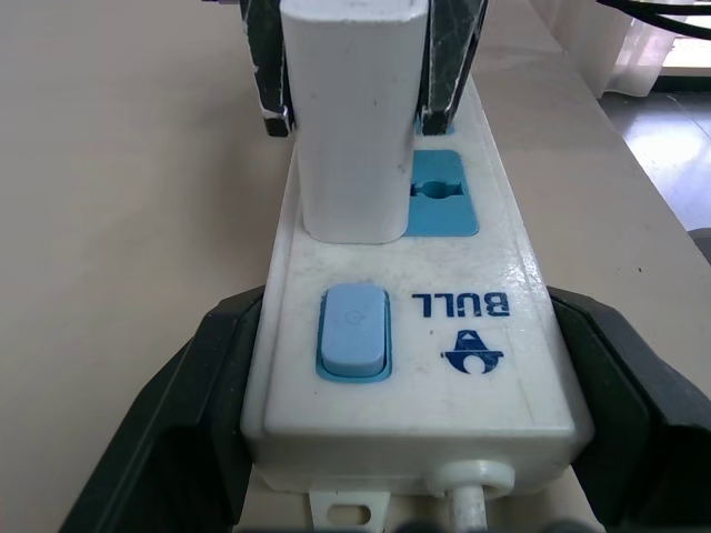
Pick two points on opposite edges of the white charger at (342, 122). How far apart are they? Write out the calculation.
Physical size: about 2.1 cm
Edges: (296, 122), (413, 122)
Size in pixels = 413 - 296 = 117 px
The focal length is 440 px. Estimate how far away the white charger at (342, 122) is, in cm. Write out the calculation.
Distance = focal length * physical size / size in pixels = 440 * 2.1 / 117 = 7.9 cm
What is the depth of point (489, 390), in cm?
7.3
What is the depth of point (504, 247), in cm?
9.5
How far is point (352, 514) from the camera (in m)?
0.088
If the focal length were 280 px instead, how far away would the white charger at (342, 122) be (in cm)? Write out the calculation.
Distance = focal length * physical size / size in pixels = 280 * 2.1 / 117 = 5.0 cm
